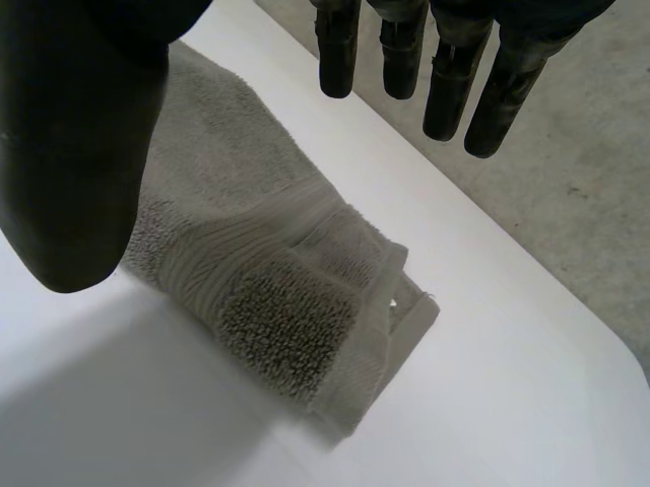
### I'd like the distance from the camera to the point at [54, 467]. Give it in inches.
4.9in, roughly.

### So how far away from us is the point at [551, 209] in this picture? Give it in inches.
23.1in or so.

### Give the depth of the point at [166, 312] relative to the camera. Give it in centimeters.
I'd say 17.9cm.

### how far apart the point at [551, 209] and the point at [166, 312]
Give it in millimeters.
About 582mm apart.

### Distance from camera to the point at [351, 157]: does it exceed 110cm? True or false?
false

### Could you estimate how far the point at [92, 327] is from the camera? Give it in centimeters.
Approximately 15.8cm.

